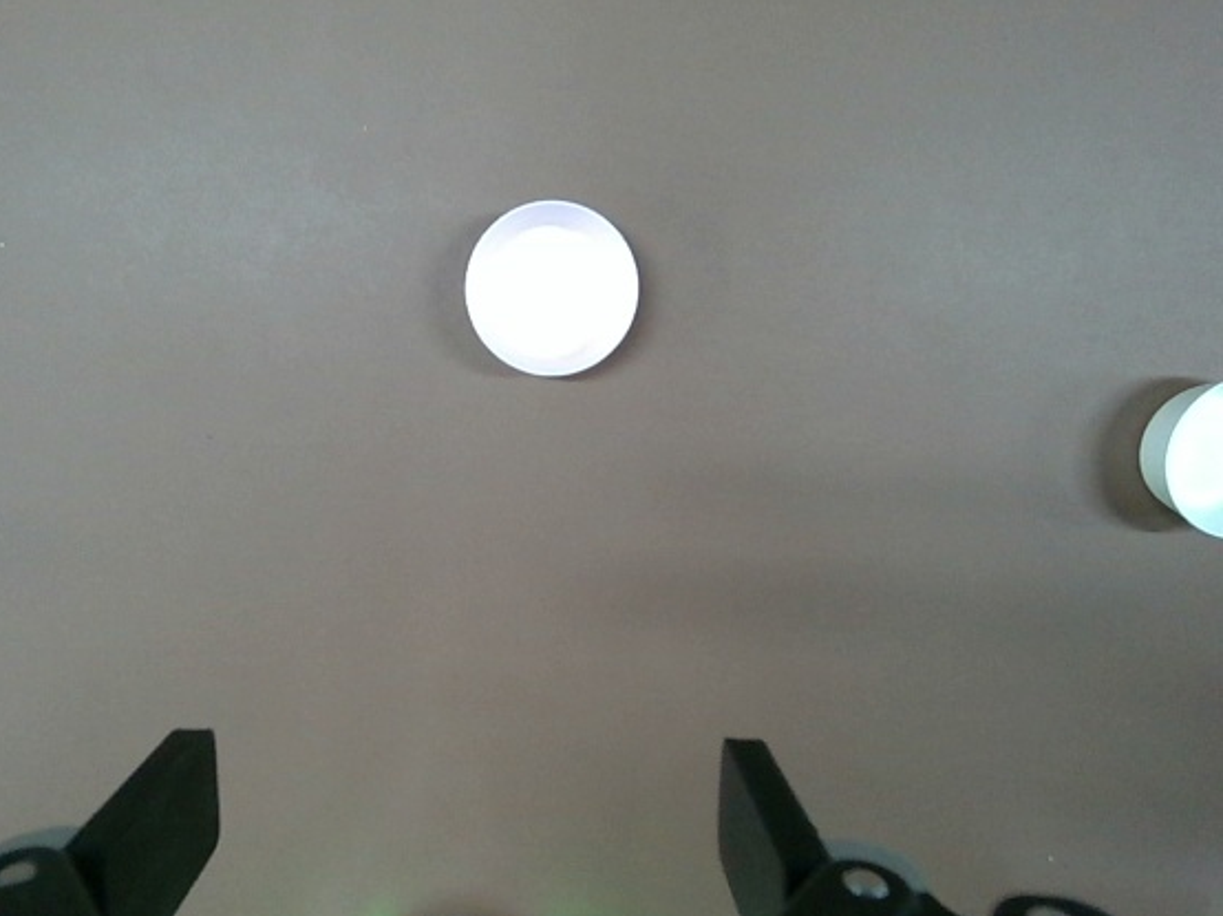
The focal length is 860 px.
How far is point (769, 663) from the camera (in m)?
0.674
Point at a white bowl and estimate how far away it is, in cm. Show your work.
Pixel: (552, 277)
Endpoints: (551, 201), (551, 376)
Span in the image = 376 − 201 = 175 px
Physical span ≈ 12.3 cm
Distance = focal length × physical span / span in the image = 860 × 12.3 / 175 = 60.4 cm
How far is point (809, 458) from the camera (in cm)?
64.9
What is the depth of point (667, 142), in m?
0.615
